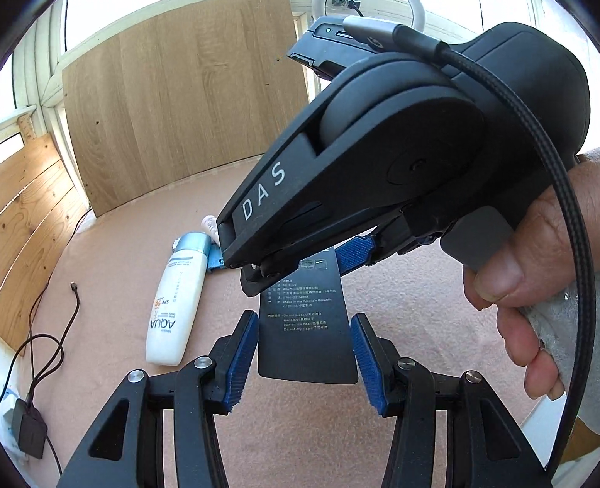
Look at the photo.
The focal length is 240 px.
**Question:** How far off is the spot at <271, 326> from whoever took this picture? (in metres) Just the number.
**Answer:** 0.12

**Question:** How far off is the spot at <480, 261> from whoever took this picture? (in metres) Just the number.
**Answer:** 0.06

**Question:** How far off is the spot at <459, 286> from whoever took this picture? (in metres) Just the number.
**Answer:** 0.18

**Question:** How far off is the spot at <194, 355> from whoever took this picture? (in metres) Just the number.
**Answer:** 0.17

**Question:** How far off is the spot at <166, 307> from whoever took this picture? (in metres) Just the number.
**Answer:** 0.17

